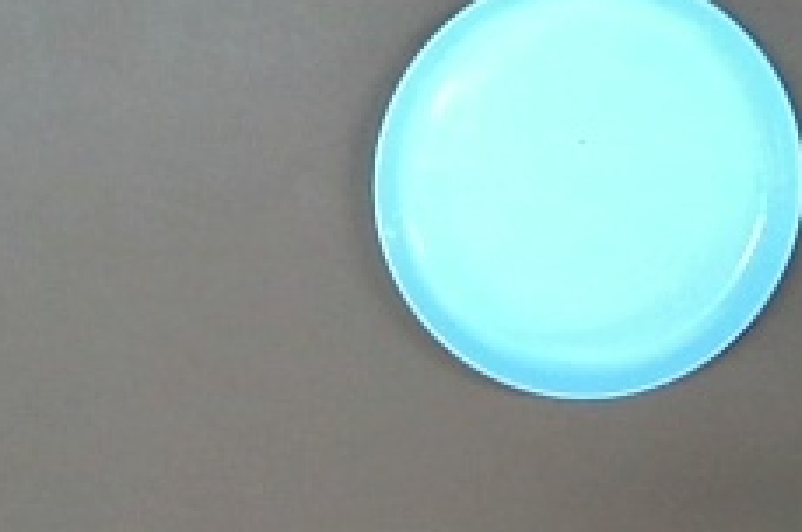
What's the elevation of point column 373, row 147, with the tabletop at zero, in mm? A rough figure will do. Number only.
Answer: 0
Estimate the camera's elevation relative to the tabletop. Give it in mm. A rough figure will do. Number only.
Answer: 617
